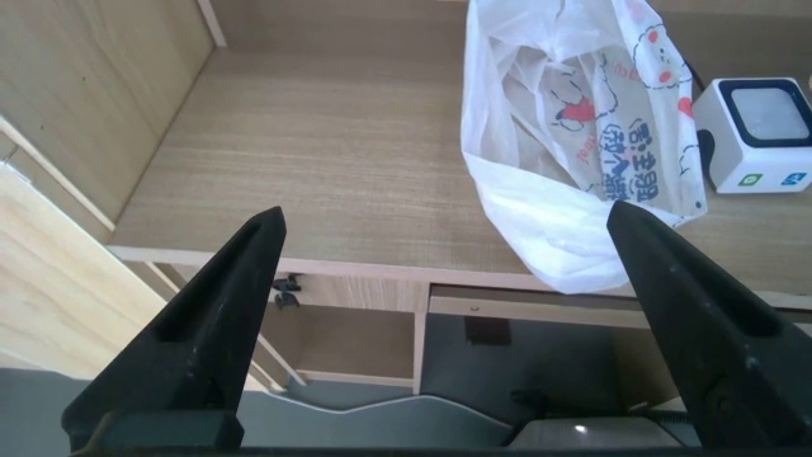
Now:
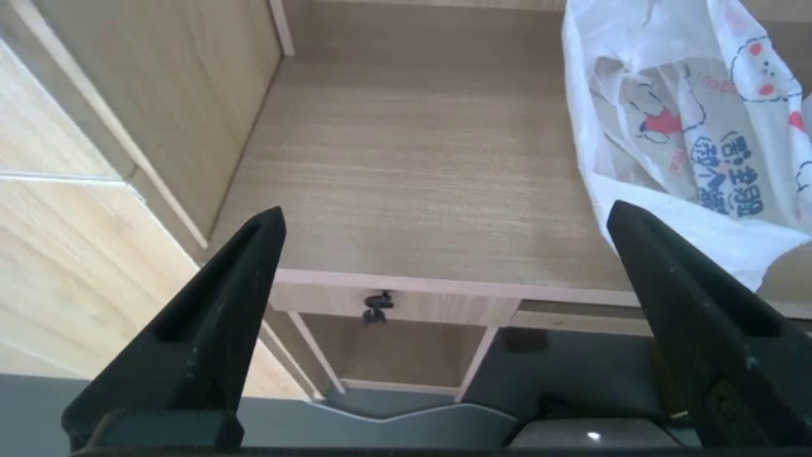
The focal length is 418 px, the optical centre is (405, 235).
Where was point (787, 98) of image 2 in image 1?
[678, 84]
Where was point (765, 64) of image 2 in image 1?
[661, 51]
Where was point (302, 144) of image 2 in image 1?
[221, 131]
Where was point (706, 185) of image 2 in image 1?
[610, 171]
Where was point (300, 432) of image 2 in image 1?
[258, 422]
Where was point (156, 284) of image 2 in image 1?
[73, 268]
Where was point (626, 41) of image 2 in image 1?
[545, 30]
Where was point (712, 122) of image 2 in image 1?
[622, 110]
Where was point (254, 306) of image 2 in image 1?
on the gripper
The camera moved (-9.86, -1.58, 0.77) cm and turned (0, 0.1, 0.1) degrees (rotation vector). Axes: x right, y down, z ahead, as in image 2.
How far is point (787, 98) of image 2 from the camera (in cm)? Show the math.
Same point in image 1: (678, 84)
Lens distortion: small
Without the rotation = (678, 84) rotated by (0, -0.1, -0.1) degrees = (677, 84)
Shift in x = 677 − 787 = -110 px
Pixels from centre = 677 − 405 = 272 px
Depth = (focal length × move right − pixels from centre × move ahead) / shift = (418 × (-9.86) − 272 × 0.77) / (-110) = (-4121.48 − 209.44) / (-110) = -4330.92 / (-110) = 39.4 cm
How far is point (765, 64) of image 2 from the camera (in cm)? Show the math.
Same point in image 1: (661, 51)
Lens distortion: small
Without the rotation = (661, 51) rotated by (0, -0.1, -0.1) degrees = (660, 51)
Shift in x = 660 − 765 = -105 px
Pixels from centre = 660 − 405 = 255 px
Depth = (focal length × move right − pixels from centre × move ahead) / shift = (418 × (-9.86) − 255 × 0.77) / (-105) = (-4121.48 − 196.35) / (-105) = -4317.83 / (-105) = 41.1 cm
